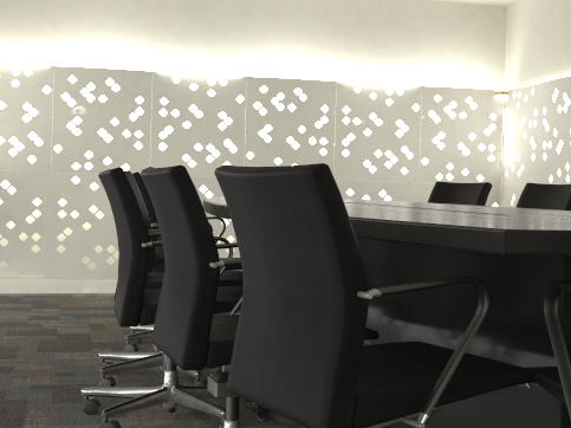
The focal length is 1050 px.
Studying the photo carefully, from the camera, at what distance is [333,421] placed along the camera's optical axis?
1.74 m

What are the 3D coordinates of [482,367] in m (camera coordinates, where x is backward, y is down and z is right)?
(-1.95, 0.29, 0.37)

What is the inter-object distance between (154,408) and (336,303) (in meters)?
1.77

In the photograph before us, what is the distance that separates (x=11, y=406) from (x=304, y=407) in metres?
1.85

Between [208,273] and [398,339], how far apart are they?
552 millimetres

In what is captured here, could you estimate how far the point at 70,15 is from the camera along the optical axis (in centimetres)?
668

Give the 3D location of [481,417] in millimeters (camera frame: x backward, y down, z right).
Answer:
(-2264, 442, 426)

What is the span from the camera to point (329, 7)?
23.0 ft

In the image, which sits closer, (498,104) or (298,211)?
(298,211)

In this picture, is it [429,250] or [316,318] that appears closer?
[316,318]

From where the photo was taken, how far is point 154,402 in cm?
315

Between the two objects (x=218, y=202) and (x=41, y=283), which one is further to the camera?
(x=41, y=283)

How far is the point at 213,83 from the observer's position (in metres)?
6.87

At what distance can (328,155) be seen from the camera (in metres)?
6.89

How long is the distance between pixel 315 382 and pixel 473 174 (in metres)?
5.50

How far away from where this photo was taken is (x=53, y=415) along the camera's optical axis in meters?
3.28

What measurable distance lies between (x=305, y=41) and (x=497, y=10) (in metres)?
1.41

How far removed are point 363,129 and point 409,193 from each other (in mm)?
532

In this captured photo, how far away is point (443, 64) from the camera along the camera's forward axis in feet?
23.6

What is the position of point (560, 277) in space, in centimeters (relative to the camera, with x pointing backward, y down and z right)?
(-203, 12, 54)

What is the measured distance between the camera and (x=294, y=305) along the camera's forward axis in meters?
1.85

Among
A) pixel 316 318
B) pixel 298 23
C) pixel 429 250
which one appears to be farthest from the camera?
pixel 298 23

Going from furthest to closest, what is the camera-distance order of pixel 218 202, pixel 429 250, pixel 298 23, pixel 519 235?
1. pixel 298 23
2. pixel 218 202
3. pixel 429 250
4. pixel 519 235
